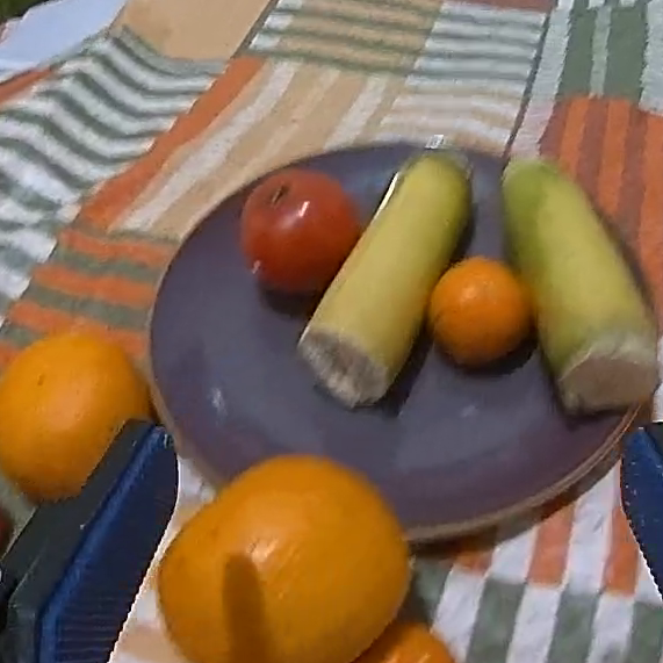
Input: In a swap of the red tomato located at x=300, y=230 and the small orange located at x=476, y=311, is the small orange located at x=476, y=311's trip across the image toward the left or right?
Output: left
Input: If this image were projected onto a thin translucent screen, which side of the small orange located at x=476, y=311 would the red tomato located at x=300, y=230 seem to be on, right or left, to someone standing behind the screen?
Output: right
